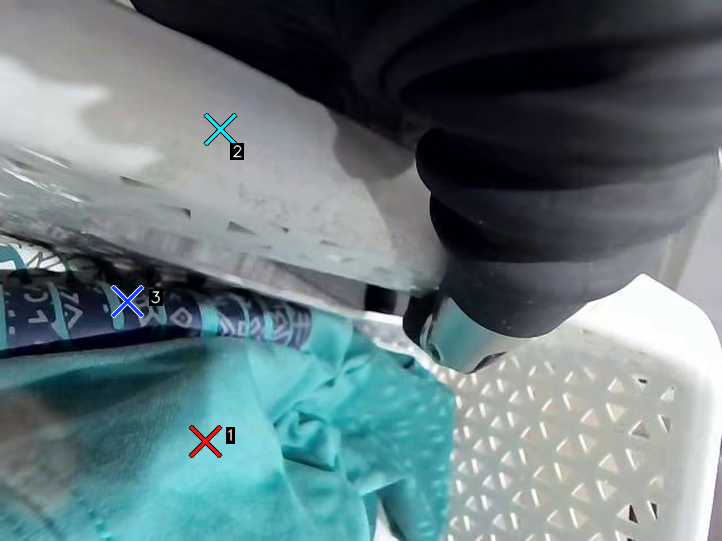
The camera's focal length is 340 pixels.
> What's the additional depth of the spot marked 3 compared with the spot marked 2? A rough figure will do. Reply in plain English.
Depth difference is 50 millimeters.
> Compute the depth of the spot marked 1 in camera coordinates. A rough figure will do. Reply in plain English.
Around 93 millimeters.
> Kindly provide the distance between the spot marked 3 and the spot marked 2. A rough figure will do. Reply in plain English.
I get 80 millimeters.
